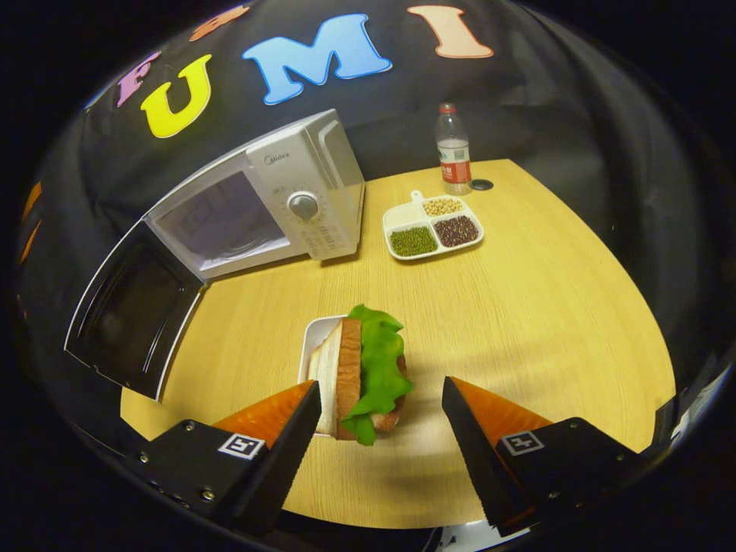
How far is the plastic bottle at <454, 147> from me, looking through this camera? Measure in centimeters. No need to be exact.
37 cm
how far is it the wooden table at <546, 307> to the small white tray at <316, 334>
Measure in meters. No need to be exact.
0.30 m
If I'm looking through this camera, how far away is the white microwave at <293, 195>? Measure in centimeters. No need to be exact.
31 cm
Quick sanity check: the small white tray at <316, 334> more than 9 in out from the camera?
yes
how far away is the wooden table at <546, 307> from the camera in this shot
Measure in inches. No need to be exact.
10 in
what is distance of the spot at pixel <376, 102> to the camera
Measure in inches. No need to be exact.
19 in
